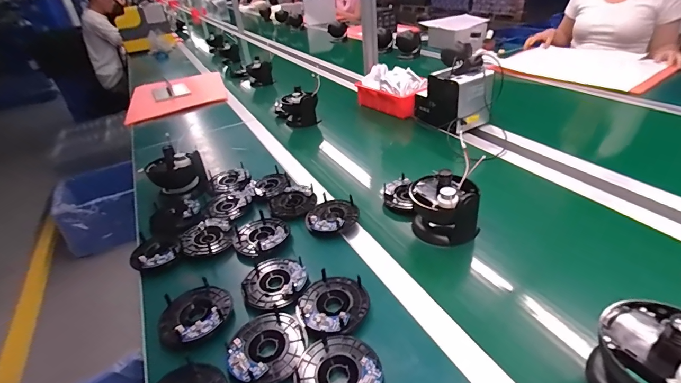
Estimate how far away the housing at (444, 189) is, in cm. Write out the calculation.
Endpoints: (461, 134), (471, 240)
True span ≈ 19.2 cm
Span in the image = √((471 - 461)² + (240 - 134)²) = 106 px
Focal length ≈ 360 px
Distance from the camera = focal length · true span / span in the image = 360 · 19.2 / 106 = 65.2 cm
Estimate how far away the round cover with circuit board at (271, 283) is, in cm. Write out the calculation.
Endpoints: (241, 282), (309, 282)
True span ≈ 10.6 cm
Span in the image = 309 - 241 = 68 px
Distance from the camera = focal length · true span / span in the image = 360 · 10.6 / 68 = 56.1 cm
